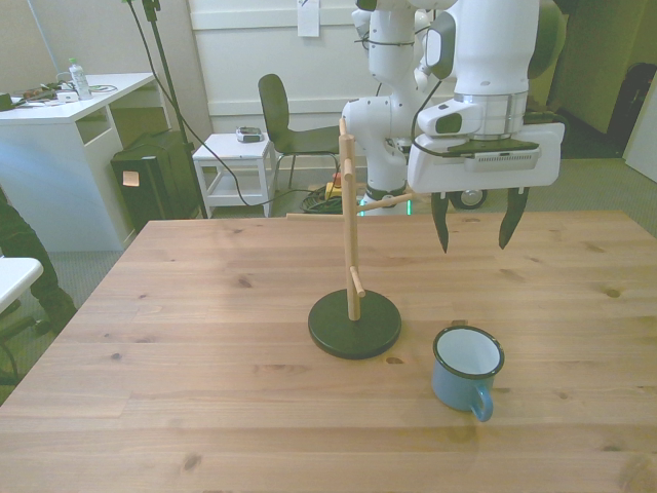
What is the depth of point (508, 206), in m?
0.560
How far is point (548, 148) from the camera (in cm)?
51.4
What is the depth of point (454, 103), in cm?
50.6
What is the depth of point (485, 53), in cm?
44.8
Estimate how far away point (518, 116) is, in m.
0.478
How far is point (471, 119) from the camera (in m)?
0.480
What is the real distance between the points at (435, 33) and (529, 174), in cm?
22.1
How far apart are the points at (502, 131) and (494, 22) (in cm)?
12.0
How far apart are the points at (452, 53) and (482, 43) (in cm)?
5.9
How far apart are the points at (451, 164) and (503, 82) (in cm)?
11.2
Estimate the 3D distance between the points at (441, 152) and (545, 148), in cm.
13.3
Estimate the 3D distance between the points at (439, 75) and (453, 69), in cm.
3.9
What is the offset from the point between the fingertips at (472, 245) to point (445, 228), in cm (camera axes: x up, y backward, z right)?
2.5, 2.5, -4.9
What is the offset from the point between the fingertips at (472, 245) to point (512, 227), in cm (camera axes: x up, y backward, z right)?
2.7, 2.6, 4.8
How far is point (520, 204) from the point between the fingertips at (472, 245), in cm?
8.8
